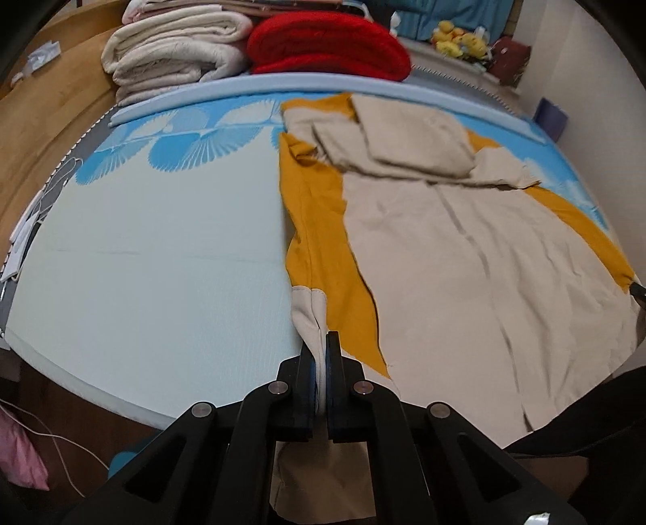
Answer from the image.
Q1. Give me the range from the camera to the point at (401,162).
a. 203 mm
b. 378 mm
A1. b. 378 mm

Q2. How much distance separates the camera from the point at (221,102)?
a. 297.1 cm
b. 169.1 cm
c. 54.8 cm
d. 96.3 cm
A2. c. 54.8 cm

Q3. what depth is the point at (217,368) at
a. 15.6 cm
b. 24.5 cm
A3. b. 24.5 cm

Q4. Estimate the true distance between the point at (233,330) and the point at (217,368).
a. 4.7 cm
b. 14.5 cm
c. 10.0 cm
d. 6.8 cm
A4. a. 4.7 cm

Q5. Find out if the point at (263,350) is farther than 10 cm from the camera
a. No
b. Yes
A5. b. Yes

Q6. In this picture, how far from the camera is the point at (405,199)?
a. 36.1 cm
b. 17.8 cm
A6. a. 36.1 cm

